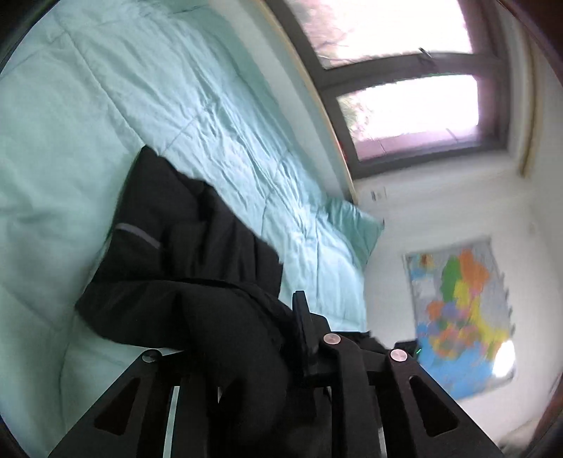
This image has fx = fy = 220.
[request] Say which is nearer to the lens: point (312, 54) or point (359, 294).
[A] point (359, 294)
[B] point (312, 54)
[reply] [B] point (312, 54)
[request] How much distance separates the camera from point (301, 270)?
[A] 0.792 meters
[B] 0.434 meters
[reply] [A] 0.792 meters
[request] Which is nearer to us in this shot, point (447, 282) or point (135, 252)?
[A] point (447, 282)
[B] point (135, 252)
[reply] [B] point (135, 252)
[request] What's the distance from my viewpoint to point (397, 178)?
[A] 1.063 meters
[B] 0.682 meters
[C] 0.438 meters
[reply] [A] 1.063 meters
